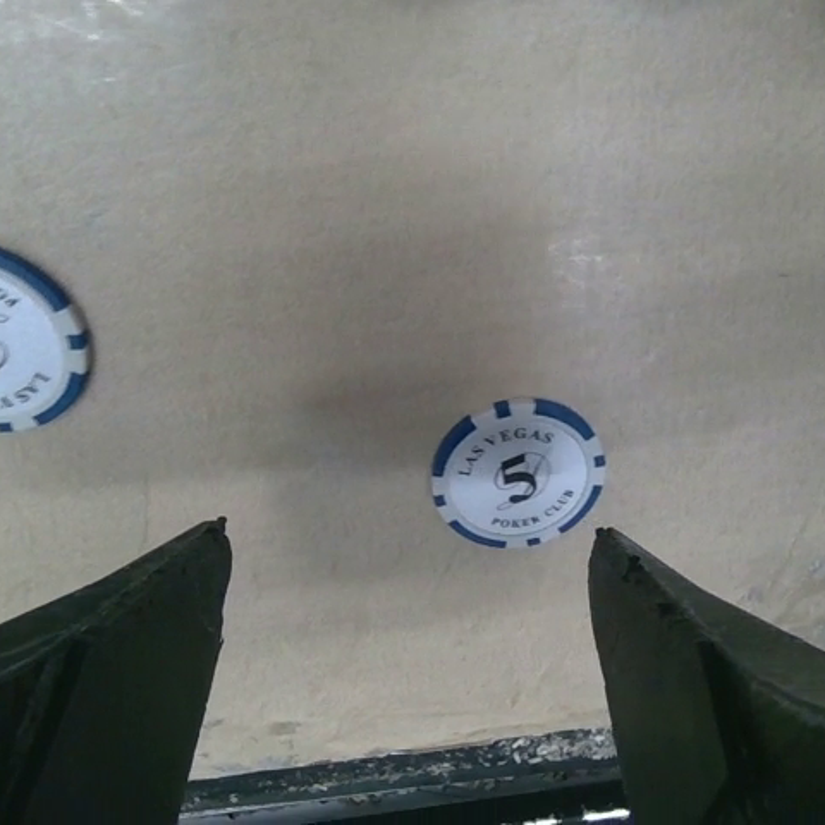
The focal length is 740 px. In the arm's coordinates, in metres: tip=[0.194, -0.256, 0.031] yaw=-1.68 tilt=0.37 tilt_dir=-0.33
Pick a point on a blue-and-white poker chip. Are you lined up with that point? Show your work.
Blue-and-white poker chip: at (518, 475)
Spot straight below the gripper: (405, 477)
Gap right in the image ≈ 0.025 m
Gap up in the image ≈ 0.000 m
Image right, in the arm's axes = (cos(yaw), sin(yaw)) = (cos(-1.68), sin(-1.68)) = (-0.109, -0.994)
Image up, in the arm's axes = (-sin(yaw), cos(yaw)) = (0.994, -0.109)
Move = gap right * image right + gap up * image up = 0.025 * (-0.109, -0.994) + 0.000 * (0.994, -0.109) = (-0.003, -0.025) m
Goal = tip + move = (0.194, -0.256) + (-0.003, -0.025) = (0.191, -0.281) m
Length of the move = sqrt((-0.003)^2 + (-0.025)^2) = 0.025 m
Lined up (within 0.02 m)? 0.025 >= 0.02, so no
